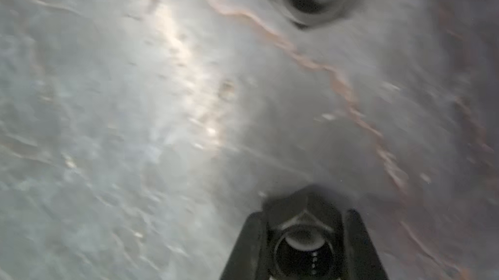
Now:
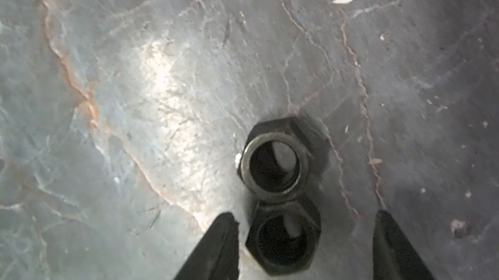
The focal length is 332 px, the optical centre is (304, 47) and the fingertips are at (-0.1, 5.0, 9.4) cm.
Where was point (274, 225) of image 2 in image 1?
out of view
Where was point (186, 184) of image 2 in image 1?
out of view
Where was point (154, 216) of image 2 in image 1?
out of view
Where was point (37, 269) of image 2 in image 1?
[28, 72]
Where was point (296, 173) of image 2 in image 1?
out of view
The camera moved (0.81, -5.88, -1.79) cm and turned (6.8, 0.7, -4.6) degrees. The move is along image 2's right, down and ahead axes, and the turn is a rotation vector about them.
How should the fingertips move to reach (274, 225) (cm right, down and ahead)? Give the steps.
In image 1: out of view, so can't triangulate
Depth: about 10.6 cm
Right of the camera: about -1.0 cm
Down from the camera: about 5.3 cm
From the fingertips = (right, down, depth) - fingertips = (-1.0, 5.3, 10.6) - (-0.1, 5.0, 9.4) = (-0.9, 0.3, 1.2) cm
If I closed now, would that point be between the fingertips? maybe
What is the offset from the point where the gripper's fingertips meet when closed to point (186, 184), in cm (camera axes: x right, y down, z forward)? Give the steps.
In image 1: out of view, so can't triangulate
Depth: about 11.0 cm
Right of the camera: about -3.9 cm
Down from the camera: about 4.3 cm
From the fingertips = (right, down, depth) - fingertips = (-3.9, 4.3, 11.0) - (-0.1, 5.0, 9.4) = (-3.8, -0.7, 1.6) cm
If I closed now, would that point be between the fingertips? no
